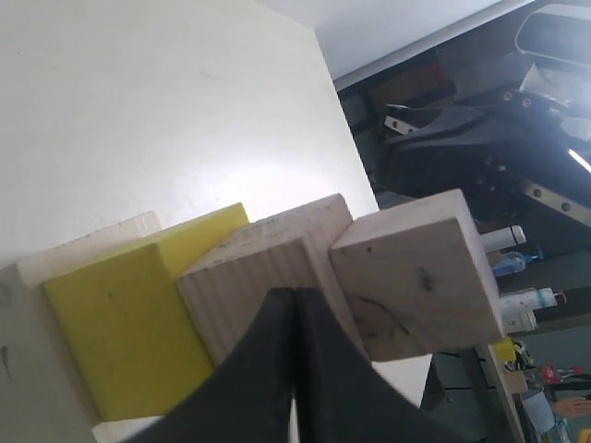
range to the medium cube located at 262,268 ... 13.9 cm
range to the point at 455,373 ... 284.2 cm
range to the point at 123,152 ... 35.1 cm
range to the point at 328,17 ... 86.9 cm
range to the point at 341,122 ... 89.1 cm
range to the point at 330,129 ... 81.3 cm
